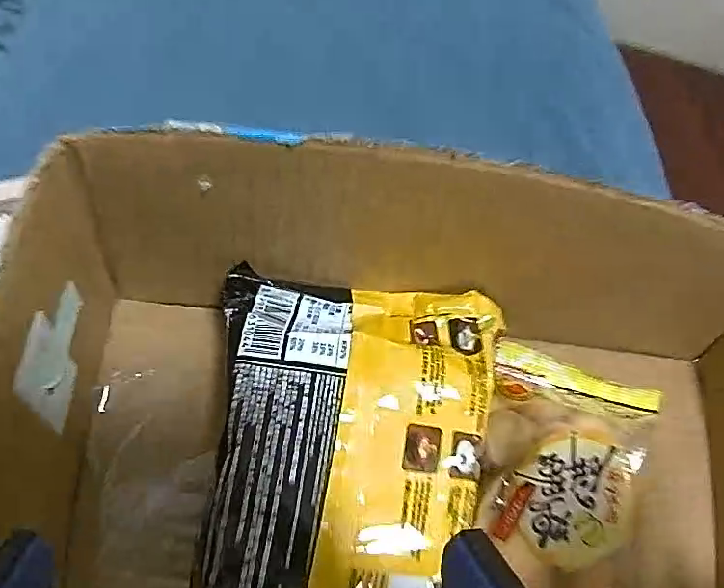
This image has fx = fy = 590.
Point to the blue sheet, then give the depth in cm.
289,11, 90.7 cm
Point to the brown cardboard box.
434,223
